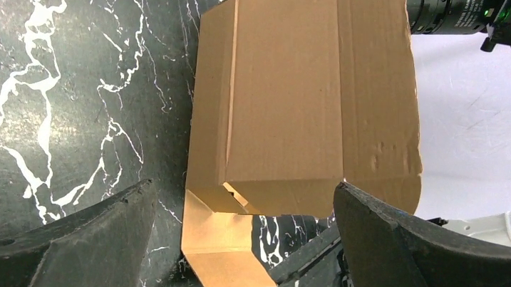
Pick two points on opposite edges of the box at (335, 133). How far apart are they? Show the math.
True size ≈ 17.7 cm
Edge pixels: (190, 140), (418, 130)
Size in the image = √((418 − 190)² + (140 − 130)²) = 228 px
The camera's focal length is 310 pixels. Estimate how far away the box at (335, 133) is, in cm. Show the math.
Depth = focal length × true size ÷ size in the image = 310 × 17.7 ÷ 228 = 24.1 cm
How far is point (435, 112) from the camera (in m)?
0.706
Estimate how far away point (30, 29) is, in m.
0.193
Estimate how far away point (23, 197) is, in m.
0.181
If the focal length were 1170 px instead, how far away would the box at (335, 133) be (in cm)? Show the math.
Depth = focal length × true size ÷ size in the image = 1170 × 17.7 ÷ 228 = 90.8 cm
